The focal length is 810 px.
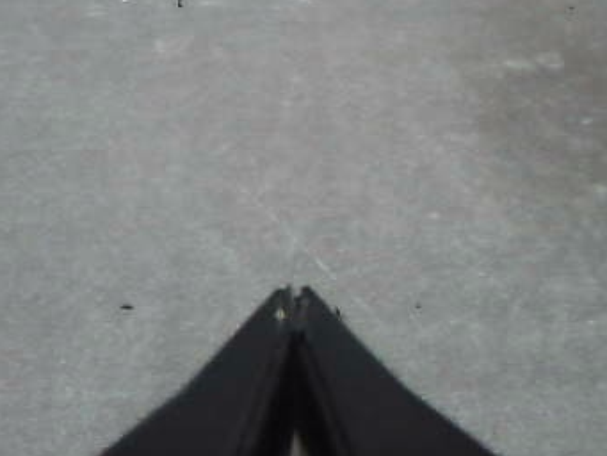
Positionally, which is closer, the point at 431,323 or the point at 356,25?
the point at 431,323

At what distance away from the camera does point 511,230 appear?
31.7cm

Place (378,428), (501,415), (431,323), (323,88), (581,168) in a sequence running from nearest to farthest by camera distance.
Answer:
(378,428) → (501,415) → (431,323) → (581,168) → (323,88)

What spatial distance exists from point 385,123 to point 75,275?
15.8 cm

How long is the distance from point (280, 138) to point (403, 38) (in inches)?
4.72

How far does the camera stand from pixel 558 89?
15.77 inches

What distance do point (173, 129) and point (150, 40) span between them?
88 mm

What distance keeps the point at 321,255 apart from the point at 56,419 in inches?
4.27

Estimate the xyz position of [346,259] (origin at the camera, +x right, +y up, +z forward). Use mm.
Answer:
(16, -11, 301)

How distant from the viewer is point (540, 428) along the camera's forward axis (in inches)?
9.83

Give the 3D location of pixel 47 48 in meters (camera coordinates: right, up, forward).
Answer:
(-0.134, 0.093, 0.414)

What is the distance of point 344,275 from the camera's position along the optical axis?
0.967 ft

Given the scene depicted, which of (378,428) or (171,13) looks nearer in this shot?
(378,428)

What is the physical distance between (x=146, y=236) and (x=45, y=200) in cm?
4.8

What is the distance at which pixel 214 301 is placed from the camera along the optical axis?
11.14 inches

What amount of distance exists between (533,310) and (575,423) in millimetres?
45

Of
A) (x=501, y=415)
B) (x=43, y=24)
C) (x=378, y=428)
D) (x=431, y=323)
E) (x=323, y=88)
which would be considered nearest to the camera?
(x=378, y=428)

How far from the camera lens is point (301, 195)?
1.079ft

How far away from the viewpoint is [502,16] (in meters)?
0.461

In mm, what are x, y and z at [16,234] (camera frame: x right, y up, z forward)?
(-108, -2, 305)

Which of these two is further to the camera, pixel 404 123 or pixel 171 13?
pixel 171 13

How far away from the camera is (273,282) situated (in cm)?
29.1

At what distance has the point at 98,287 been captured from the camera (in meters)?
0.286
